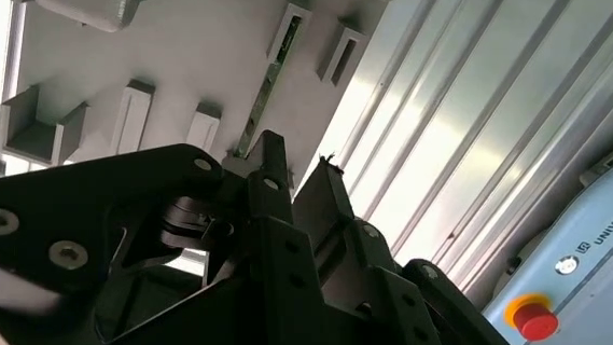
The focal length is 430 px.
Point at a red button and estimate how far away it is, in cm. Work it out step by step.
Location: (534, 321)
Edges: (521, 307), (549, 335)
Span in the image = sqrt((549 - 521)^2 + (335 - 307)^2) = 40 px
Actual span: about 2.9 cm
Distance from the camera = focal length * actual span / span in the image = 430 * 2.9 / 40 = 31.2 cm
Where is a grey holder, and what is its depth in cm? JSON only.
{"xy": [44, 143], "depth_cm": 28.0}
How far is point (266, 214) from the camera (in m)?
0.101
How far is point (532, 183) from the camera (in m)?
0.333
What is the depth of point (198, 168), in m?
0.107
